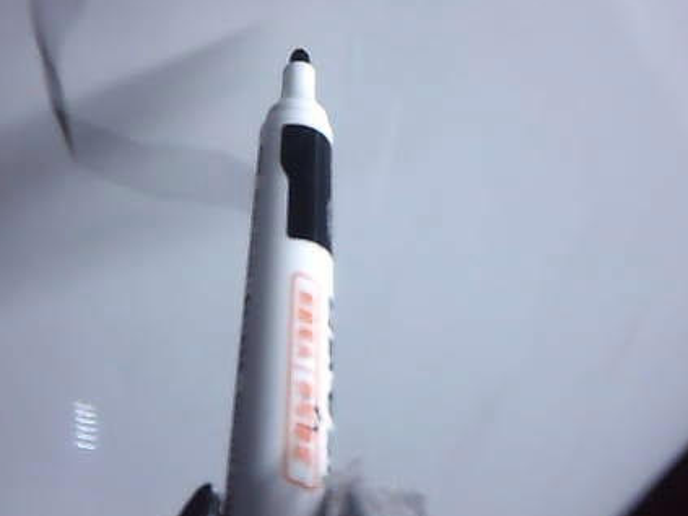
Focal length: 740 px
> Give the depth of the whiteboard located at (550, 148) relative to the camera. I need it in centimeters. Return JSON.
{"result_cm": 21.0}
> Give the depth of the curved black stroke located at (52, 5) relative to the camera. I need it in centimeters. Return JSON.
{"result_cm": 19.5}
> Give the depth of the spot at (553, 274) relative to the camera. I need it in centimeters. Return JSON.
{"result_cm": 24.2}
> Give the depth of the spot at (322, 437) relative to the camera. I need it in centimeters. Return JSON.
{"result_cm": 10.0}
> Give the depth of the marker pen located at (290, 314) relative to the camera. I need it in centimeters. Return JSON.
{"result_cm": 10.6}
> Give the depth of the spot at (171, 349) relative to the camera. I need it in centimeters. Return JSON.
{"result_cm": 29.0}
